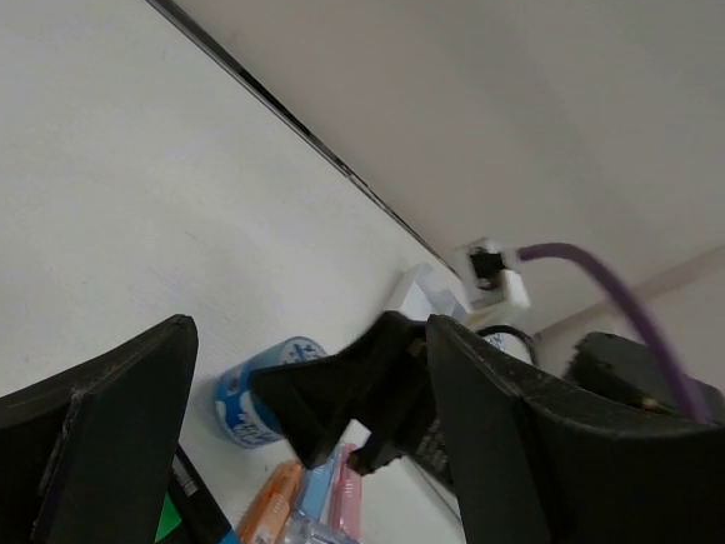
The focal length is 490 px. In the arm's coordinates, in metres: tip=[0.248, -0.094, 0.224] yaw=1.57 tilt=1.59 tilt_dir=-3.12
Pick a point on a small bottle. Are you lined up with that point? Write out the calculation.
Small bottle: pixel (313, 542)
Spot straight below the gripper: (43, 486)
Gap right in the picture: about 0.190 m
Gap up in the picture: about -0.004 m
Picture right, in the arm's axes = (cos(yaw), sin(yaw)) = (cos(1.57), sin(1.57)) = (0.001, 1.000)
Picture up, in the arm's axes = (-sin(yaw), cos(yaw)) = (-1.000, 0.001)
Move = gap right * picture right + gap up * picture up = 0.190 * (0.001, 1.000) + (-0.004) * (-1.000, 0.001) = (0.004, 0.190) m
Target = tip + move = (0.248, -0.094) + (0.004, 0.190) = (0.252, 0.096) m
Length of the move = sqrt(0.004^2 + 0.190^2) = 0.190 m
Lined up (within 0.02 m)? 0.190 >= 0.02, so no
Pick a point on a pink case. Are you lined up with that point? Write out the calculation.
Pink case: pixel (345, 498)
Spot straight below the gripper: (43, 486)
Gap right in the picture: about 0.234 m
Gap up in the picture: about 0.037 m (measured parallel to the ground, though from here the point appears below the landing spot)
Picture right, in the arm's axes = (cos(yaw), sin(yaw)) = (cos(1.57), sin(1.57)) = (0.001, 1.000)
Picture up, in the arm's axes = (-sin(yaw), cos(yaw)) = (-1.000, 0.001)
Move = gap right * picture right + gap up * picture up = 0.234 * (0.001, 1.000) + 0.037 * (-1.000, 0.001) = (-0.037, 0.234) m
Target = tip + move = (0.248, -0.094) + (-0.037, 0.234) = (0.211, 0.140) m
Length of the move = sqrt((-0.037)^2 + 0.234^2) = 0.237 m
Lined up (within 0.02 m)? 0.237 >= 0.02, so no
